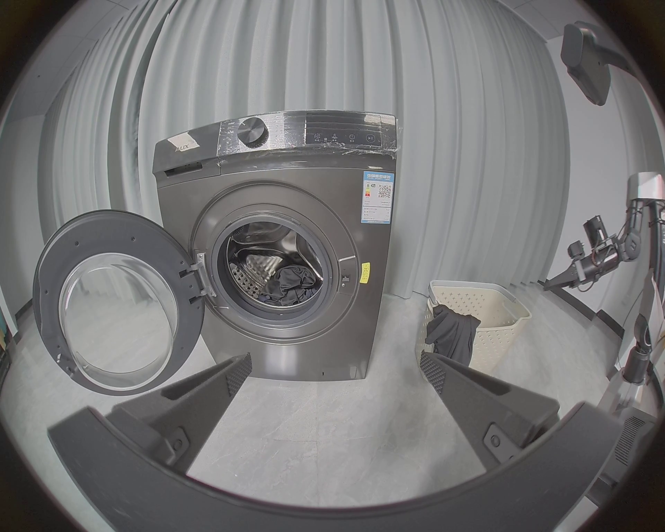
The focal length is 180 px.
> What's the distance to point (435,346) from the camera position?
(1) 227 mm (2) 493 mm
2
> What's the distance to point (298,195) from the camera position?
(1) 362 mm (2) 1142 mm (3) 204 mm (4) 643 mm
1
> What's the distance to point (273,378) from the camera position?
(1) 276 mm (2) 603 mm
2
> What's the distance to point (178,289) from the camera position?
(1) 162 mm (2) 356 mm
2
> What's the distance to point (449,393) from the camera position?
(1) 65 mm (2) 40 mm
1
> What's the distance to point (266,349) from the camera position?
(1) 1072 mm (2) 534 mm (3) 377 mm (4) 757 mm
2
